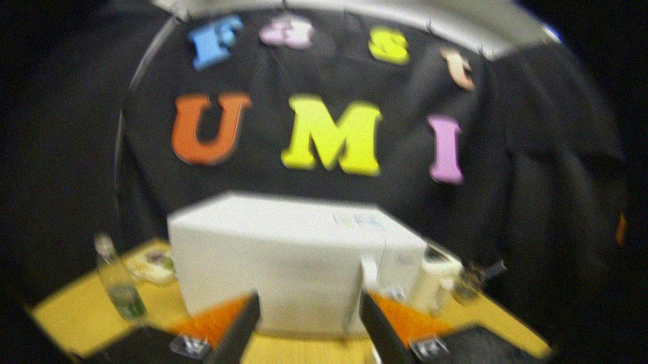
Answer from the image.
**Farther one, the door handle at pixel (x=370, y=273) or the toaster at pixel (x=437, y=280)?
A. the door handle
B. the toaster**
B

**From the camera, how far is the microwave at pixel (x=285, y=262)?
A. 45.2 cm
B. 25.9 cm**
B

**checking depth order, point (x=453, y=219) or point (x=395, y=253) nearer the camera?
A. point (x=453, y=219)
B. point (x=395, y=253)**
B

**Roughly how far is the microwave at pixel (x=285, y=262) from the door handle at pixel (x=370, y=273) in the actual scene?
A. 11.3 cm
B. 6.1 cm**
A

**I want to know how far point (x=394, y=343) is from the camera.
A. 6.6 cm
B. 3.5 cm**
A

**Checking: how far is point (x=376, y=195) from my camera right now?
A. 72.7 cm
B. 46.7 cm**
A

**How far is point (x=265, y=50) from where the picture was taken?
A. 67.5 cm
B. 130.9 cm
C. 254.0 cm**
A

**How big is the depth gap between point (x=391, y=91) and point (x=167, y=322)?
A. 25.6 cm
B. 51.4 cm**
B

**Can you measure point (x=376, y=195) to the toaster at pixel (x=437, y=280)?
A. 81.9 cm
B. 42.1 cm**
B

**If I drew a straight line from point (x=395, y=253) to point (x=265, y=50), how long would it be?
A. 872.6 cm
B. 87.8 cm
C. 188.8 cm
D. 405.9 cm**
B

